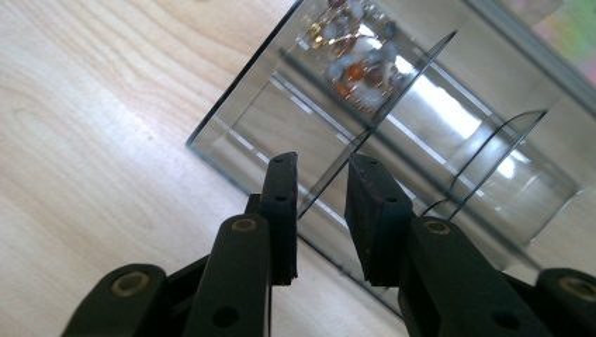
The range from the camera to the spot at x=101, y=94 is 175 millimetres.
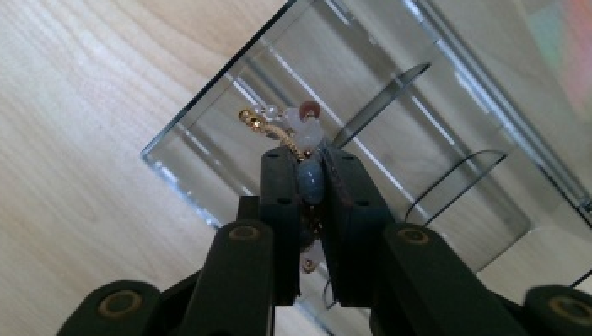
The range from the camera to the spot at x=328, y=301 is 220 millimetres.
